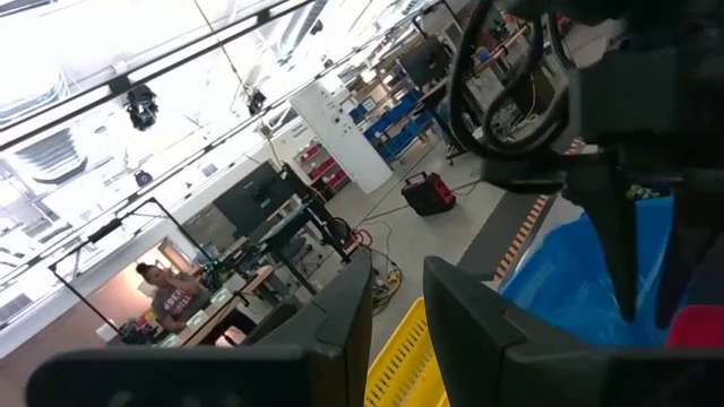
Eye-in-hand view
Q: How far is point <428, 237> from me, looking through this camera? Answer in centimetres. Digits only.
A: 335.2
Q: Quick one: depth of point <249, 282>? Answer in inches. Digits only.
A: 108.5
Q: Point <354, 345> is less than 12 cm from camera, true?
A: Yes.
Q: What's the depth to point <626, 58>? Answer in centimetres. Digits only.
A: 15.5
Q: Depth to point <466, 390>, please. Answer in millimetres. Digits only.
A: 71
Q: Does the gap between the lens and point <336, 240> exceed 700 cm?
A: No.
